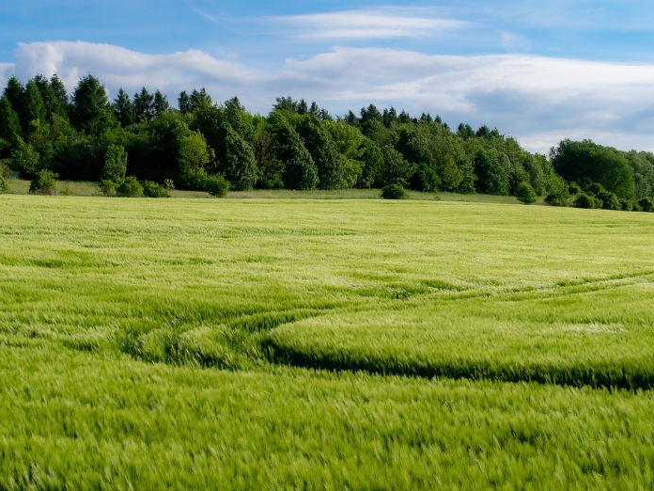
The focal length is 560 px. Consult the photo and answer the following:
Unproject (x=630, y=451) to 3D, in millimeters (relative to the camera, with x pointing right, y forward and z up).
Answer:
(1745, 3202, -1188)

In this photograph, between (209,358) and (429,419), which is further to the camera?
(209,358)

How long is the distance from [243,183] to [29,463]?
6775cm

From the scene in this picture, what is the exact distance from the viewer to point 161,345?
20.0 feet

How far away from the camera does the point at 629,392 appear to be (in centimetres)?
447

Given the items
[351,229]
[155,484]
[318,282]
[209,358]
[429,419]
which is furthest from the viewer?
[351,229]

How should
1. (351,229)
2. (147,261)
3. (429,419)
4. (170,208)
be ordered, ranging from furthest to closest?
(170,208)
(351,229)
(147,261)
(429,419)

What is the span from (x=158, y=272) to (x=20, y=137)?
81143 mm

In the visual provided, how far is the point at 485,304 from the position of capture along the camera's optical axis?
865cm

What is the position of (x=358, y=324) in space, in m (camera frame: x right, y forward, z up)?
(0.39, 6.94, -0.97)

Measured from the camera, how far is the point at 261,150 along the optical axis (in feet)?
257

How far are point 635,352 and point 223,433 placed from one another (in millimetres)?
3970

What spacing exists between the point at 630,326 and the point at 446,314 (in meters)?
2.24

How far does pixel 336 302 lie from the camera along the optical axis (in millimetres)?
8780

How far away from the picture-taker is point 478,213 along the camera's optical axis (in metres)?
43.6

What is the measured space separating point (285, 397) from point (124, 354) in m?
2.31

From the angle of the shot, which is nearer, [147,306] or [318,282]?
[147,306]

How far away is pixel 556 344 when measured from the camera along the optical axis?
5.73 meters

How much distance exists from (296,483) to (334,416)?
35.1 inches

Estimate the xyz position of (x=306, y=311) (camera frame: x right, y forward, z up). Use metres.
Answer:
(-0.28, 7.90, -0.93)

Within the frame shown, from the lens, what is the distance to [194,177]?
66.7 metres

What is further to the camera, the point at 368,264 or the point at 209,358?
the point at 368,264

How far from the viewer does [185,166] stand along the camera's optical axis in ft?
224
